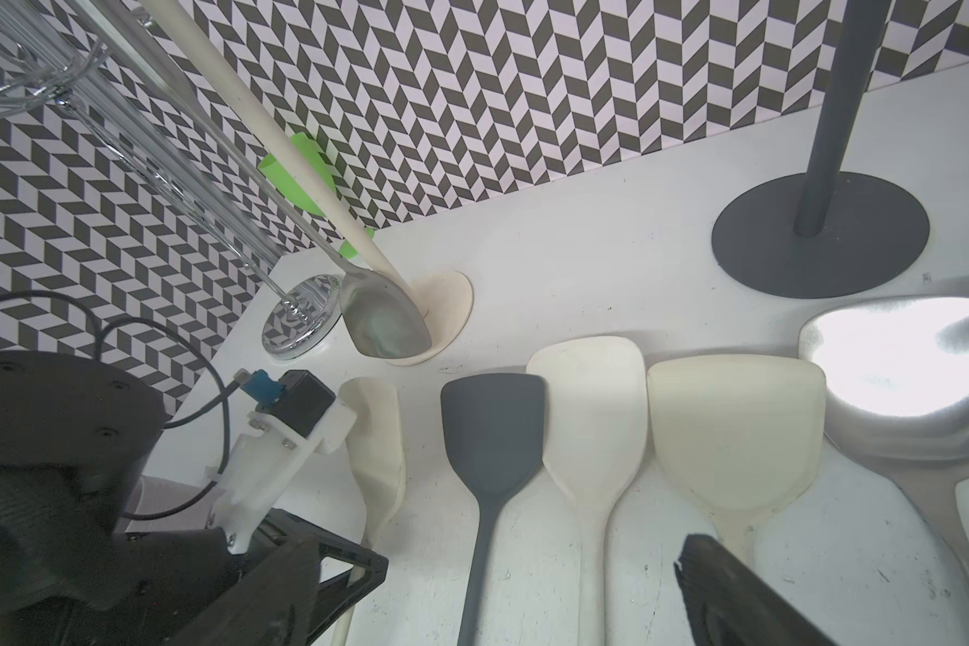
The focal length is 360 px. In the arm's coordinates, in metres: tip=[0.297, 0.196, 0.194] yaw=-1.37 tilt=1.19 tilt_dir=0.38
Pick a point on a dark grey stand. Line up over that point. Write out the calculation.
Dark grey stand: pixel (768, 251)
Spot straight below the gripper: (601, 613)
Error right in the image ≈ 0.183 m
Error up in the image ≈ 0.227 m
Image right, in the arm's axes = (cos(yaw), sin(yaw)) = (cos(-1.37), sin(-1.37)) = (0.199, -0.980)
Image up, in the arm's axes = (-sin(yaw), cos(yaw)) = (0.980, 0.199)
Move = error right × image right + error up × image up = 0.183 × (0.199, -0.980) + 0.227 × (0.980, 0.199) = (0.259, -0.134) m
Goal = tip + move = (0.297, 0.196) + (0.259, -0.134) = (0.556, 0.062) m
Distance to move = √(0.259² + (-0.134)²) = 0.292 m
Already lined up (within 0.02 m)? 0.292 ≥ 0.02, so no
